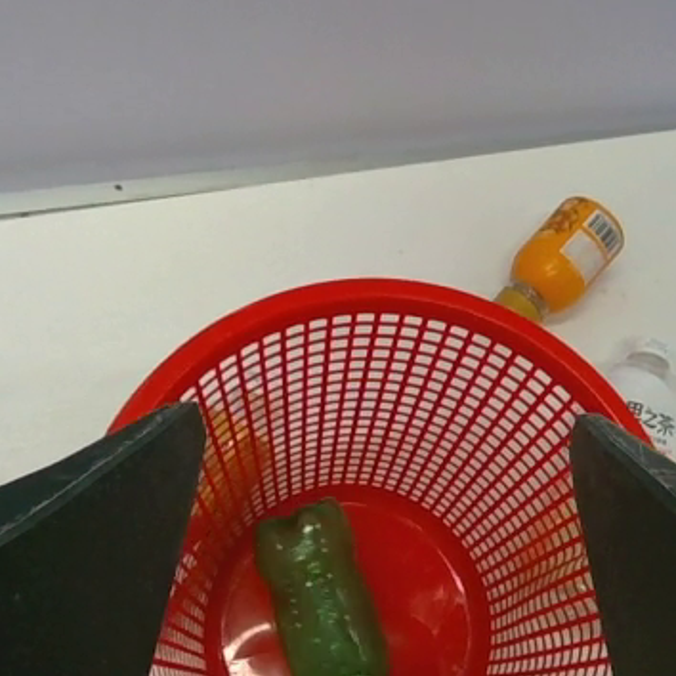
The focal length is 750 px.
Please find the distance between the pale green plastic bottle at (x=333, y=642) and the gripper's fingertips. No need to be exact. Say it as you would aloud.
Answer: thirty centimetres
